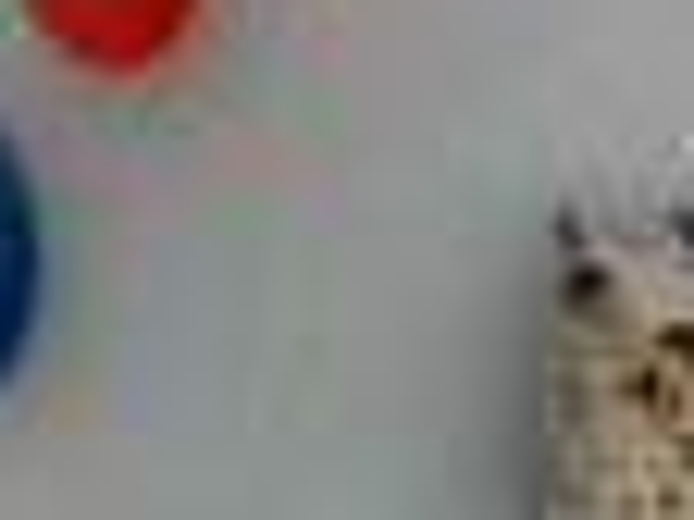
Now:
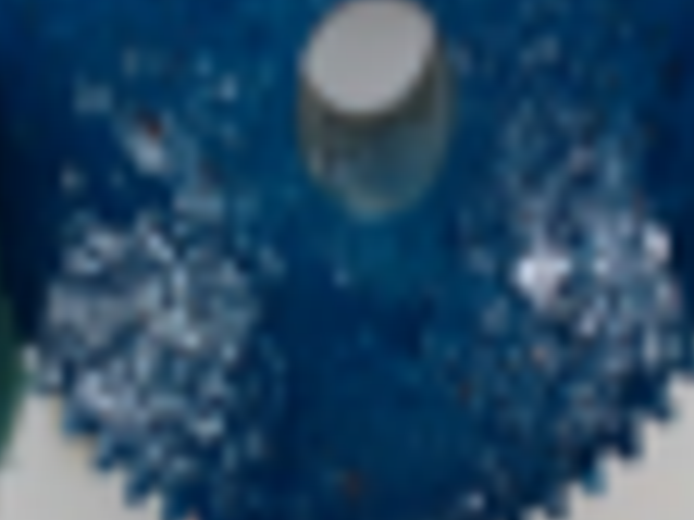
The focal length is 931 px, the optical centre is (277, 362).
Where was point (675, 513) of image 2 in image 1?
out of view
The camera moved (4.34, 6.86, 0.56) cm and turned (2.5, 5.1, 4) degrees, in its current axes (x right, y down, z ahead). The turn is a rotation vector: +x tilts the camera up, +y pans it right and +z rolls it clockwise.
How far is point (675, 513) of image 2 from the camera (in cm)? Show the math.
In image 1: out of view, so can't triangulate
Depth by eye ≈ 28.2 cm
